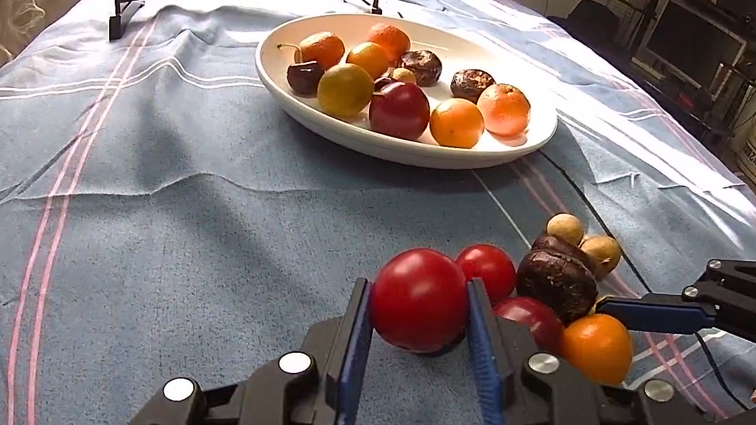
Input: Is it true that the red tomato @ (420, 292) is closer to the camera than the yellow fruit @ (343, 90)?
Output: yes
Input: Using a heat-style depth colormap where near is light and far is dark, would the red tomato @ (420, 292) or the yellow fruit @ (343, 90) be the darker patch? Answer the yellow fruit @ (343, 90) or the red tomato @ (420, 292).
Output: the yellow fruit
